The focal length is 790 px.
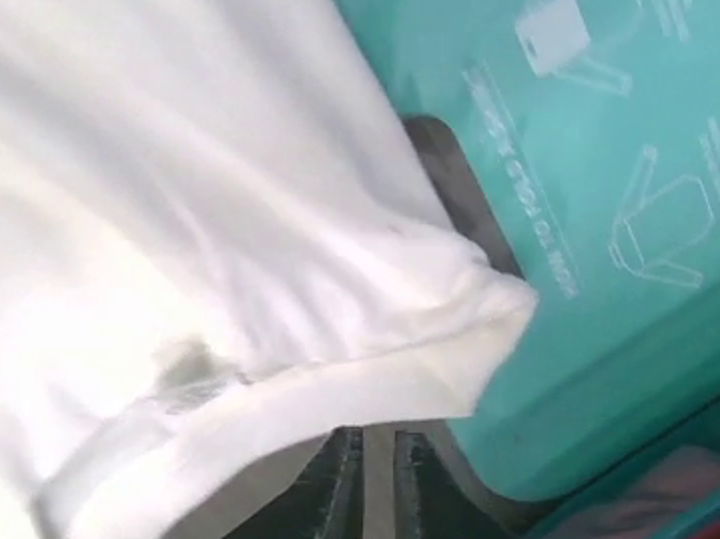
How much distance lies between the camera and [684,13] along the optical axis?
0.27m

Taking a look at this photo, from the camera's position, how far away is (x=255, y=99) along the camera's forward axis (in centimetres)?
24.7

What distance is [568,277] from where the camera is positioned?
288 mm

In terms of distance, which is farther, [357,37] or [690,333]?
[690,333]

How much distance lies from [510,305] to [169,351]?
0.378ft

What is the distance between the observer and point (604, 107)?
27.4cm

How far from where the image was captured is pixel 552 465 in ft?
1.01

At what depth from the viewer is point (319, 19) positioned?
24.5 cm

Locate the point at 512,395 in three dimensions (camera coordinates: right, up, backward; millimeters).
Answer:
(58, -49, -296)

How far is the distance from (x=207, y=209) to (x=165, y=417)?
7.3 centimetres

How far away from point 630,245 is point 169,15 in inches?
6.96

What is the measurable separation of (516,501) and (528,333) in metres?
0.07

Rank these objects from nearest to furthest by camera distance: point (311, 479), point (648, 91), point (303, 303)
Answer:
1. point (311, 479)
2. point (303, 303)
3. point (648, 91)

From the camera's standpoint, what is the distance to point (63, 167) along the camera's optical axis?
0.24m

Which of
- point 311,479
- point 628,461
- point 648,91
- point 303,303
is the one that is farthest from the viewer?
point 628,461

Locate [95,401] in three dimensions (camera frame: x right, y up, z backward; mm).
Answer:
(-87, -44, -259)

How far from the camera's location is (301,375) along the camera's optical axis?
0.876 feet

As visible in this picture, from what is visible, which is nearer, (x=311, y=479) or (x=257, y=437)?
(x=311, y=479)

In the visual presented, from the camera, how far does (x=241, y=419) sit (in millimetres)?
269

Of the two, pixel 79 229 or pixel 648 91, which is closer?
pixel 79 229

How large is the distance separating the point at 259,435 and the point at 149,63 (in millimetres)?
125

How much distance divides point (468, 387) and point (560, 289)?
0.05 m

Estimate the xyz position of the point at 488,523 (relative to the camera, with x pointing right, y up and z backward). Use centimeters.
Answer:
(1.6, -3.1, -9.2)
